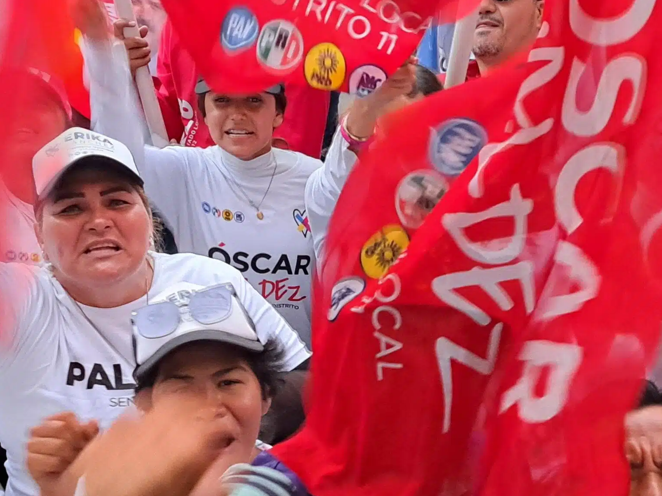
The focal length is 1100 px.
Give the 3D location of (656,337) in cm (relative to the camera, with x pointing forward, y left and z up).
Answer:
(148, -45, -12)

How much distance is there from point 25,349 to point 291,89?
6.96 feet

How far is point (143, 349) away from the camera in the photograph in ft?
6.75

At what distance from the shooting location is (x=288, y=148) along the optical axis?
166 inches

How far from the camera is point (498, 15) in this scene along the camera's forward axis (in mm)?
3433

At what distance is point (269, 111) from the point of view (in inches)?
139

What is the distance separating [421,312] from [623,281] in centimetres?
28

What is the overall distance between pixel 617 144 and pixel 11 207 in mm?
800

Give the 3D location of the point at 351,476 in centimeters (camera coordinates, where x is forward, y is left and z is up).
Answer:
(151, -3, -32)

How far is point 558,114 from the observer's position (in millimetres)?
1514

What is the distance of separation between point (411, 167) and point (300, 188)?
1958 mm

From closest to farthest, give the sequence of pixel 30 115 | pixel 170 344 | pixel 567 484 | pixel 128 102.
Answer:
pixel 30 115 → pixel 567 484 → pixel 170 344 → pixel 128 102

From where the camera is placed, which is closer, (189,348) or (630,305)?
(630,305)

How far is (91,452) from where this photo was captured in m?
1.20

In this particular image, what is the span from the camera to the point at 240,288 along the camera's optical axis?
8.80 feet

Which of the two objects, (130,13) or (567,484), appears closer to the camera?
(567,484)

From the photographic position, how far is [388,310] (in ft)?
4.96

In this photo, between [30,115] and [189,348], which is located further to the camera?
[189,348]

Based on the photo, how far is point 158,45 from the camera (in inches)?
192

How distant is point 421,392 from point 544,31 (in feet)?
1.75

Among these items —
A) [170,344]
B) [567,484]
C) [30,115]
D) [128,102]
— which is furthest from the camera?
[128,102]

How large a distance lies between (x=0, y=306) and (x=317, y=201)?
2.05 m

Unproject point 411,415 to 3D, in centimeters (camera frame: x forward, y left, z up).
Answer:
(152, -11, -23)
